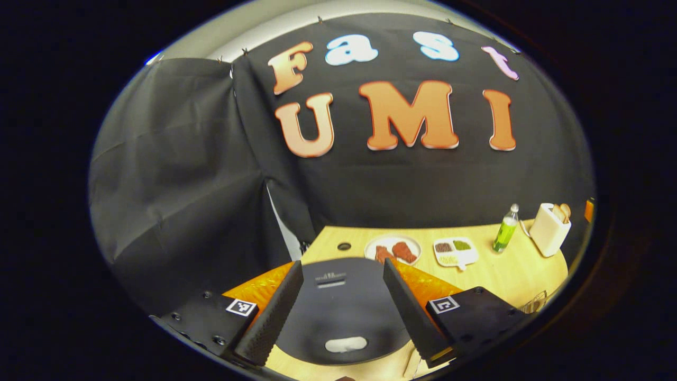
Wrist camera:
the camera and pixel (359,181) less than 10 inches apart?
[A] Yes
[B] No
[B]
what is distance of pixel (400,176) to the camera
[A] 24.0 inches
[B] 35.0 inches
[A]
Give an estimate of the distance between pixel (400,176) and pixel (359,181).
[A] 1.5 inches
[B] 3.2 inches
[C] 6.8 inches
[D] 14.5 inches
[C]
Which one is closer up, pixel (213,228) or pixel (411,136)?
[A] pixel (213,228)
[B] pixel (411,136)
[B]
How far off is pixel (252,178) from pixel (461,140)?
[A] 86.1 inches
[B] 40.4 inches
[B]
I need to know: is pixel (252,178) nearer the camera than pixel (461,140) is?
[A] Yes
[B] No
[B]
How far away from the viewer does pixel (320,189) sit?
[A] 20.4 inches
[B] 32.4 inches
[B]
